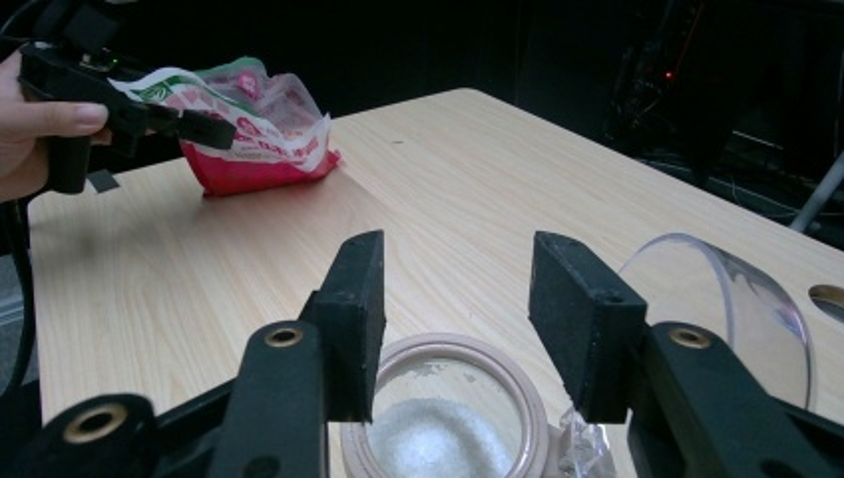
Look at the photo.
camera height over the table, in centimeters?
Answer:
The camera is at 24.8 cm.
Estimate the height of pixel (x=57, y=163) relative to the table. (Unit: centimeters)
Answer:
It's 8.4 cm up.
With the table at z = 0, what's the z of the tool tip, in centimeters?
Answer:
I'd estimate 17.3 cm.
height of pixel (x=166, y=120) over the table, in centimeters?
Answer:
Its height is 11.3 cm.
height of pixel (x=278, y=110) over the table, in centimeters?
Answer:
Its height is 10.1 cm.
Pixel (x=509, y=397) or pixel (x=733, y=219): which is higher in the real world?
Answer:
Pixel (x=509, y=397) is higher.
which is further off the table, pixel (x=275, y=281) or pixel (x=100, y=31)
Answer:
It's pixel (x=100, y=31).
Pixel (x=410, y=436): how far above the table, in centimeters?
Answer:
It's 6.2 cm up.
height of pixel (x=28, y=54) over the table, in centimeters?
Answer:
It's 16.0 cm up.
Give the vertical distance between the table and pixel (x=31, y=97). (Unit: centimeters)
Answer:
Its height is 13.4 cm.
